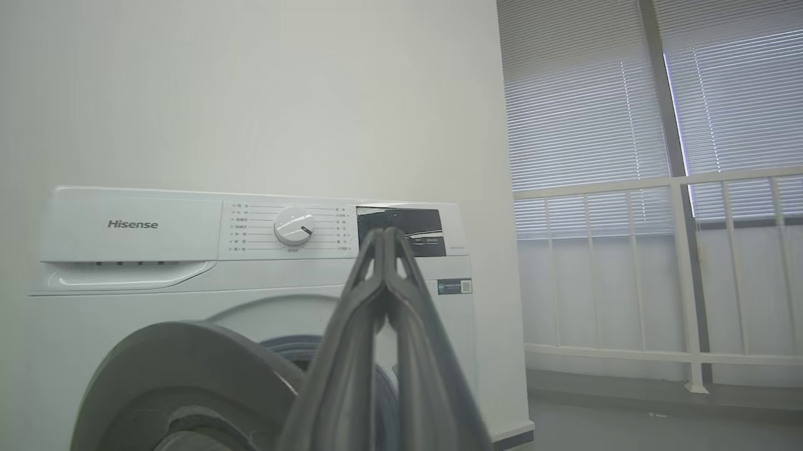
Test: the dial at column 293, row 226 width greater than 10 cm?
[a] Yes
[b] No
[b] No
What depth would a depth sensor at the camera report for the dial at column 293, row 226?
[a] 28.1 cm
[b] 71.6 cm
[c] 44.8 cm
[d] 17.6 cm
[c] 44.8 cm
